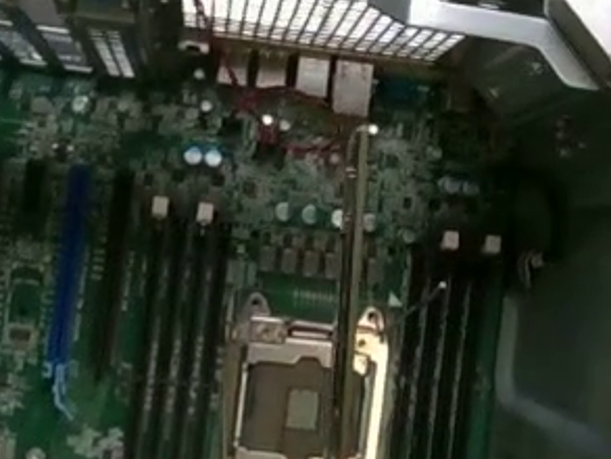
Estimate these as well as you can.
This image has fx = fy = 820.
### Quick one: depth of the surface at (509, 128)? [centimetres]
Around 41.2 centimeters.

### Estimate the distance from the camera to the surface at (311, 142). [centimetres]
Maybe 39.9 centimeters.

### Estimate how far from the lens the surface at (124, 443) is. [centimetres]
38.2 centimeters, roughly.

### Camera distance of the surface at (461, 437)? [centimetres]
It's roughly 40.3 centimeters from the lens.

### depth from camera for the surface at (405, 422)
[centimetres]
The surface at (405, 422) sits about 40.0 centimeters away.

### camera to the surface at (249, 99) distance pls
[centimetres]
The depth is 39.1 centimeters.

